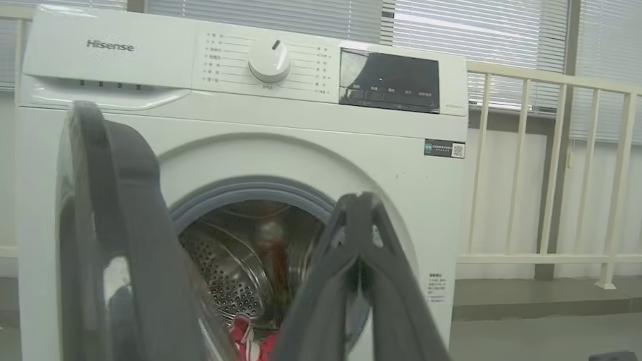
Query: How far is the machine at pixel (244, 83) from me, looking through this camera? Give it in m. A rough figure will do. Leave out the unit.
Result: 0.5
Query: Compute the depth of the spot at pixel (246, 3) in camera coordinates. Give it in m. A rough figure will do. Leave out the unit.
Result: 1.4
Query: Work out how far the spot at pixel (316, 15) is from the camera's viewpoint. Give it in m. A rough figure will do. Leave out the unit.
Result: 1.4
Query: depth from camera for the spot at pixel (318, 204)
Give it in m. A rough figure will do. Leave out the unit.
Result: 0.5
